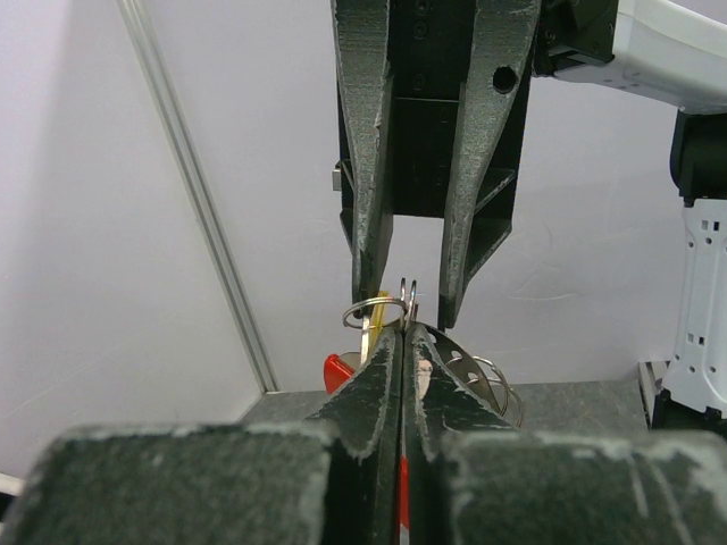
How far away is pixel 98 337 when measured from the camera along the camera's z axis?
0.759 meters

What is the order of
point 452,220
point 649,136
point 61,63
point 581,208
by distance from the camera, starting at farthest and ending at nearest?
1. point 61,63
2. point 581,208
3. point 649,136
4. point 452,220

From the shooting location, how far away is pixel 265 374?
41.55 inches

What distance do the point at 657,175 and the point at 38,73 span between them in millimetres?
878

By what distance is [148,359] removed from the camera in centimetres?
82.9

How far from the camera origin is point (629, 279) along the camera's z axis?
719mm

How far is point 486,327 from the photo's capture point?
0.837 metres

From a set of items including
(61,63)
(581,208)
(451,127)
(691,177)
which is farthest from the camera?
(61,63)

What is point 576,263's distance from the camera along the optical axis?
2.431ft

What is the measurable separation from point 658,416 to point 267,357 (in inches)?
30.38

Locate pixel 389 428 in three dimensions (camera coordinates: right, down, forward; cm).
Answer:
(0.4, 2.5, 7.7)

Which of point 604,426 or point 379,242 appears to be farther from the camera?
point 604,426

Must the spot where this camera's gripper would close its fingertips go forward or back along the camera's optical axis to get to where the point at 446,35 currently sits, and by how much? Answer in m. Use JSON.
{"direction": "forward", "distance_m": 0.026}

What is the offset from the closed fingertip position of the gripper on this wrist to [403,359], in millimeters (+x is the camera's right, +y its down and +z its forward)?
(-3, 2, -32)

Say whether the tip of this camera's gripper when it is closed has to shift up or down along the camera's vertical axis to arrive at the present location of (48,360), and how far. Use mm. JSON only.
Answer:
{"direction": "down", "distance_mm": 99}

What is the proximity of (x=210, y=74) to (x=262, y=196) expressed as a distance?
223 mm

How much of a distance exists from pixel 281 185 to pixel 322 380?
40.2 centimetres

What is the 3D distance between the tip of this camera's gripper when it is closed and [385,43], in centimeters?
9.7

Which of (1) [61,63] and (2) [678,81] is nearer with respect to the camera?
(2) [678,81]

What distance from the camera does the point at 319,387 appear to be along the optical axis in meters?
1.029

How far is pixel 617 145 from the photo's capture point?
2.173 ft

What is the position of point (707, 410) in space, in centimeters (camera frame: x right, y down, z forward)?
(31.1, 12.5, 41.3)

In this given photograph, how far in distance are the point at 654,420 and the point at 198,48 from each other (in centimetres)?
87.3

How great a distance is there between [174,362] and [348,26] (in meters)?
0.810

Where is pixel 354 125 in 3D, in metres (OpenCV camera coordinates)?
(-0.002, -0.048, 0.162)

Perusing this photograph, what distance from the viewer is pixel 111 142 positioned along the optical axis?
32.05 inches

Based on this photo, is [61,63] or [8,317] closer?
[8,317]
